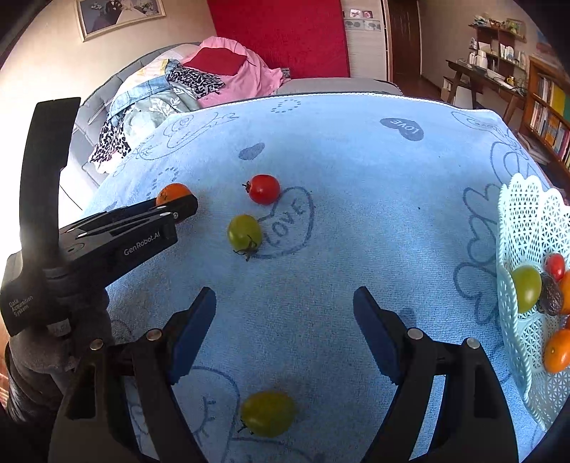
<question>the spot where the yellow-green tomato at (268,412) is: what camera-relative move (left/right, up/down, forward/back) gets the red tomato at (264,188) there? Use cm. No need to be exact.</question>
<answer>right 1, down 13 and back 11</answer>
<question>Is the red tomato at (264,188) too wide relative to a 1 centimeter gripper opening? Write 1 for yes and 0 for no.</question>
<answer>1</answer>
